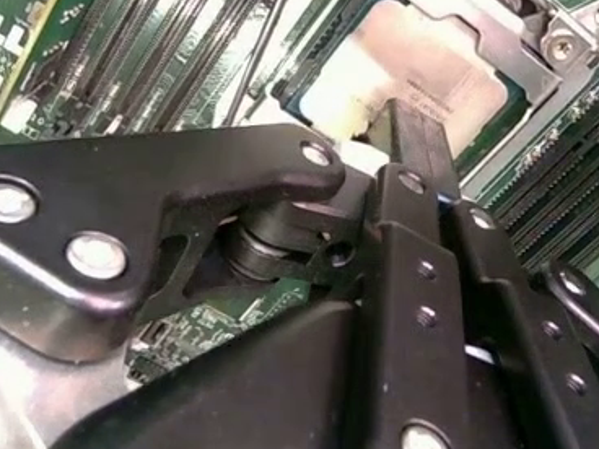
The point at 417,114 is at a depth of 15.7 centimeters.
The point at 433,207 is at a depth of 11.8 centimeters.
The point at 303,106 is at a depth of 16.7 centimeters.
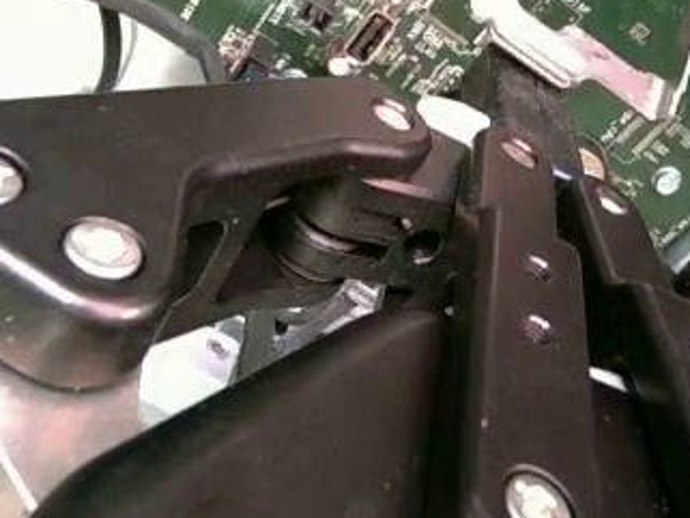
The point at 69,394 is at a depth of 7.5 centimeters.
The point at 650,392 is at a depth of 8.9 centimeters.
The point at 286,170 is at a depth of 9.8 centimeters.
